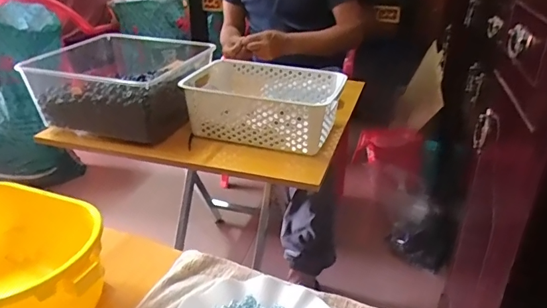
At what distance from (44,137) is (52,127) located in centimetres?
3.3

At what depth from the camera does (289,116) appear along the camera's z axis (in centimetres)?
83.0

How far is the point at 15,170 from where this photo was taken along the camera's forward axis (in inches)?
63.56

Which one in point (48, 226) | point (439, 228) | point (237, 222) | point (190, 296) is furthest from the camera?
point (237, 222)

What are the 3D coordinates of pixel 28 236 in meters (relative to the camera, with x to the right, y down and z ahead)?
(-0.314, 0.106, 0.583)

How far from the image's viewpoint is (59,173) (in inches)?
69.63

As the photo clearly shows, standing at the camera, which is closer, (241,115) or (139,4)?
(241,115)

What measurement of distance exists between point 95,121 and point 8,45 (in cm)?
73.2

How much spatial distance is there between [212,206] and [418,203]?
0.664 m

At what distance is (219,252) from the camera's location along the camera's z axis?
150.8cm

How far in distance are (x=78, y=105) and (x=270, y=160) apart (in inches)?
15.28

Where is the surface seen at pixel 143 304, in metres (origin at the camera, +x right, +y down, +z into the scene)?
(-0.152, 0.176, 0.529)

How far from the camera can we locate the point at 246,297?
0.510 meters

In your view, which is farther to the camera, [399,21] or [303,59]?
[399,21]

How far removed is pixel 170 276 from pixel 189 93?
16.72 inches

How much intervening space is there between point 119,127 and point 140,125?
0.059m

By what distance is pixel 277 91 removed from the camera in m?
1.038

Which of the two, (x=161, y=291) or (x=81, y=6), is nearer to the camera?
(x=161, y=291)

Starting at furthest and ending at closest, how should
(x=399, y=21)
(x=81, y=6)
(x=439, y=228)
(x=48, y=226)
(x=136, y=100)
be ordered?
(x=81, y=6), (x=399, y=21), (x=439, y=228), (x=136, y=100), (x=48, y=226)

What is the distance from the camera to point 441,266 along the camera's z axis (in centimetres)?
133.9

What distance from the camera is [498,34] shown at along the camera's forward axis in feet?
3.149

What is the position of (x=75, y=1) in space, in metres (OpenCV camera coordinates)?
(-0.810, -0.624, 1.859)

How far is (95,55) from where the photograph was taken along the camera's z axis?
107.6cm
